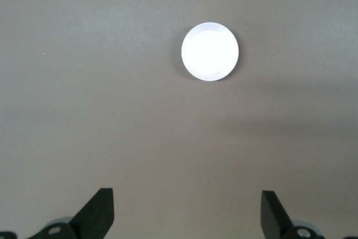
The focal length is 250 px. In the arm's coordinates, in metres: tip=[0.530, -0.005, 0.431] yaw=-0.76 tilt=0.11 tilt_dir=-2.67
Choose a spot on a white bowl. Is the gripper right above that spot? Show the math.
White bowl: at (210, 50)
Spot straight below the gripper: (205, 101)
Gap right in the picture ≈ 0.012 m
Gap up in the picture ≈ 0.116 m
Picture right, in the arm's axes = (cos(yaw), sin(yaw)) = (cos(-0.76), sin(-0.76)) = (0.725, -0.689)
Picture up, in the arm's axes = (-sin(yaw), cos(yaw)) = (0.689, 0.725)
Move = gap right × picture right + gap up × picture up = 0.012 × (0.725, -0.689) + 0.116 × (0.689, 0.725) = (0.089, 0.076) m
Target = tip + move = (0.530, -0.005) + (0.089, 0.076) = (0.619, 0.071) m
Distance to move = √(0.089² + 0.076²) = 0.117 m
Lined up (within 0.02 m)? 0.117 ≥ 0.02, so no
